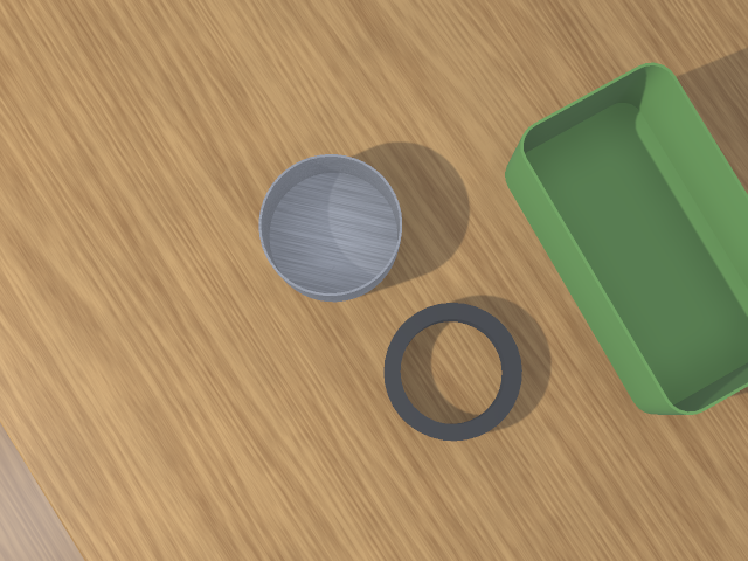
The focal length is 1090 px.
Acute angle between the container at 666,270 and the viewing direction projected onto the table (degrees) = 27
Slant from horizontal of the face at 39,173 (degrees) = 0
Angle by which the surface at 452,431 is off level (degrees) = 0
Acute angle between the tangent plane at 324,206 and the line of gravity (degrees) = 90
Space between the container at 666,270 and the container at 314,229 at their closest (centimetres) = 8.7
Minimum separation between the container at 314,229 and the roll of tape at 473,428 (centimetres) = 3.5
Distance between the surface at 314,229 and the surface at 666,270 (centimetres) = 26.6
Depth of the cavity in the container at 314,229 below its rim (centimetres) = 4.9
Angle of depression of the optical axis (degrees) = 83
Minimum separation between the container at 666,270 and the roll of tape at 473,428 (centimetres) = 5.8
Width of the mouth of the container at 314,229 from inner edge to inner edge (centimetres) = 9.8
